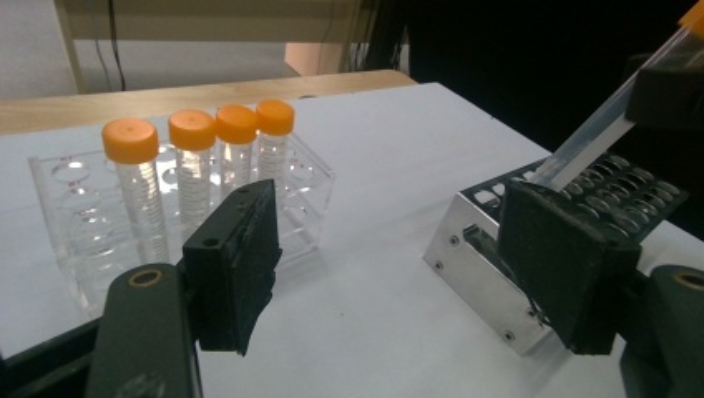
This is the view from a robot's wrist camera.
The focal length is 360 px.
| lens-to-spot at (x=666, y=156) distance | 875 mm |
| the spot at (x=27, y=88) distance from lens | 1503 mm |
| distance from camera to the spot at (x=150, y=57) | 1945 mm |
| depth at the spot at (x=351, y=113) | 476 mm |
